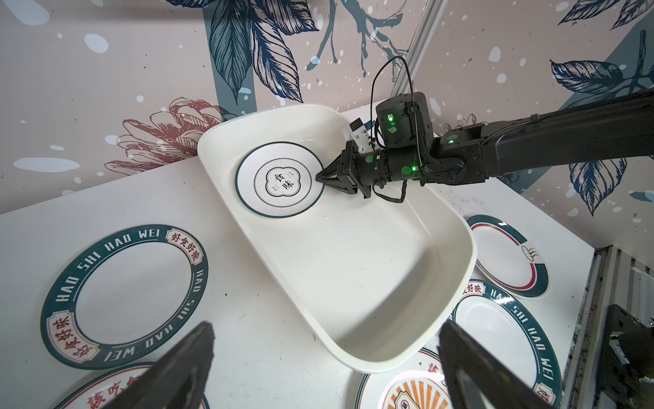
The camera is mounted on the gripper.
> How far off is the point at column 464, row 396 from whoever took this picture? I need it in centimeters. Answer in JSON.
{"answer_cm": 8.0}
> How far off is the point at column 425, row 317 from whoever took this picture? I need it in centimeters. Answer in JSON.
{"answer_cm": 31.6}
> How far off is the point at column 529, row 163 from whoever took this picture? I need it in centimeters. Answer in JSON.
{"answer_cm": 28.0}
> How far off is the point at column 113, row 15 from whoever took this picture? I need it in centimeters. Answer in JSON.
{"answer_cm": 31.6}
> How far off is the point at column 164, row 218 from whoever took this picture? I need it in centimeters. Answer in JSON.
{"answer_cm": 39.5}
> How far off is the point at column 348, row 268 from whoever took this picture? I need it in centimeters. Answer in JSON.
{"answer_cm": 40.2}
